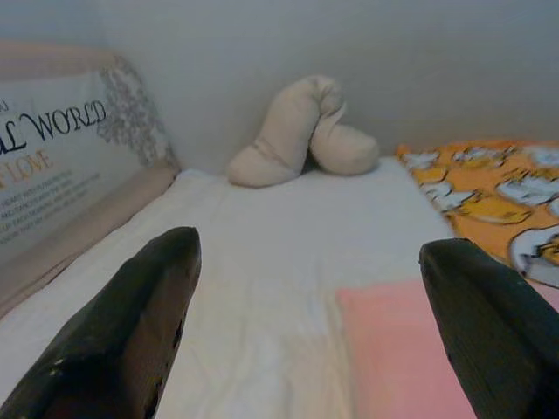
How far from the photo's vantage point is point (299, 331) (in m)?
0.500

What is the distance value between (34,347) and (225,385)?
32.3cm

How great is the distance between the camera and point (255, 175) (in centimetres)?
107.7

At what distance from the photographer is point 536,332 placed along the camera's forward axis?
60mm

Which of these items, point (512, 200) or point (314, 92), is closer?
point (512, 200)

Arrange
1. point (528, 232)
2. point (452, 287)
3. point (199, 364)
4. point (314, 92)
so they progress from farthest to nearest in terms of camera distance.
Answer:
point (314, 92), point (528, 232), point (199, 364), point (452, 287)

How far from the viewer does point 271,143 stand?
1100 mm

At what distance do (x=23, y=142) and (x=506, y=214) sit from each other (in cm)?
101.4

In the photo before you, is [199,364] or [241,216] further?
[241,216]

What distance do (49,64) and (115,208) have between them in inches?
15.33

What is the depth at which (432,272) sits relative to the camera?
95mm

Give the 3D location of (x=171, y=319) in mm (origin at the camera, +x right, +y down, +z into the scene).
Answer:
(-25, 24, 79)

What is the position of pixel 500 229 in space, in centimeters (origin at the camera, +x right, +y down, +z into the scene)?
(40.7, 3.4, 65.9)

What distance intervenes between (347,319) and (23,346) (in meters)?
0.491

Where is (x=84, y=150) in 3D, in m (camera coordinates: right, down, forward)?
(-0.514, -0.157, 0.921)

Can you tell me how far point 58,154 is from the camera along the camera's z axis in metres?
0.835

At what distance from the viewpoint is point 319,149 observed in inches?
42.78

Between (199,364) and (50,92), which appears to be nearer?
(199,364)

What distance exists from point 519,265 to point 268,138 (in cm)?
75.8

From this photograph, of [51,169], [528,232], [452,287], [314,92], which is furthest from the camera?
[314,92]

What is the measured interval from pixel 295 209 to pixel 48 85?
26.41 inches

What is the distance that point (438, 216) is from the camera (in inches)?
29.76

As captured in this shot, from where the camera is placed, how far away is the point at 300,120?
1064 mm
